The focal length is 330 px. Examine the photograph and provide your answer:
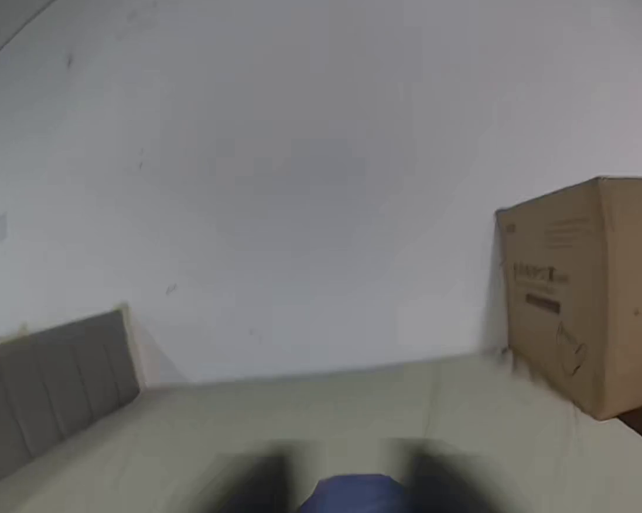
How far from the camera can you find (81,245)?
1356mm

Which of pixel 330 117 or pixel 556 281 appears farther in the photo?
pixel 330 117

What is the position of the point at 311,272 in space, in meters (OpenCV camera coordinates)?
(-0.032, 0.057, 1.176)

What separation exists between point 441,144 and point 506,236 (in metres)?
0.392

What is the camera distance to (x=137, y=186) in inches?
51.02

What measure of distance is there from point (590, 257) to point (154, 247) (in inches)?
56.67

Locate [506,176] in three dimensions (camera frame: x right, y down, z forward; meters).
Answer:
(0.652, -0.309, 1.057)

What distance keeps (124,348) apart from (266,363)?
0.621 metres

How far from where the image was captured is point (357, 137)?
1.145 metres

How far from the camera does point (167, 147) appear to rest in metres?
1.271

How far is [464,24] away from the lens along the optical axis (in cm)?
105.9

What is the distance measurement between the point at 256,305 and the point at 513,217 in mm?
937

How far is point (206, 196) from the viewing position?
1.241 meters

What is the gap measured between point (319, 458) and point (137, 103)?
156.9 cm

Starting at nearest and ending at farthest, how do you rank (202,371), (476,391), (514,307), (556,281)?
(556,281), (476,391), (514,307), (202,371)

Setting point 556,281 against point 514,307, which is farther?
point 514,307

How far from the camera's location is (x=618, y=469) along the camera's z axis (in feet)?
1.010

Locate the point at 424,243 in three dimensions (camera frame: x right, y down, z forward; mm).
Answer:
(357, -50, 1113)

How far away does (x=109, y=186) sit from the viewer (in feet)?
4.346

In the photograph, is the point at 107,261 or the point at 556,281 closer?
the point at 556,281

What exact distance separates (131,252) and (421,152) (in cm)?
122.4

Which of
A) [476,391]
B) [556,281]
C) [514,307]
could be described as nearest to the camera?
[556,281]

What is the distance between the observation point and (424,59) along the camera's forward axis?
1.094 meters
